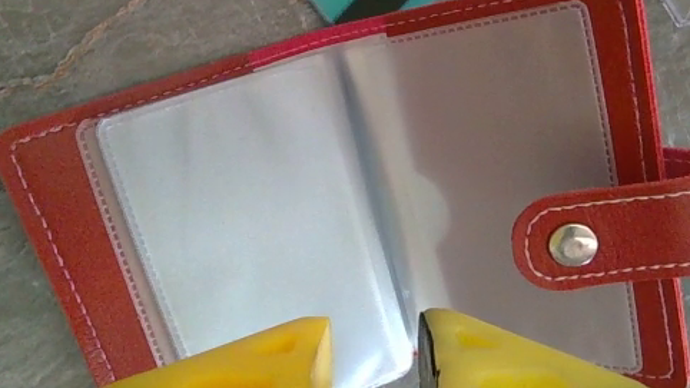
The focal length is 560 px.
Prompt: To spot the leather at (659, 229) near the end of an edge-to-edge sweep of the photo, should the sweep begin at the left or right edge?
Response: left

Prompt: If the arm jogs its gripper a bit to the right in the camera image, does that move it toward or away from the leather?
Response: toward

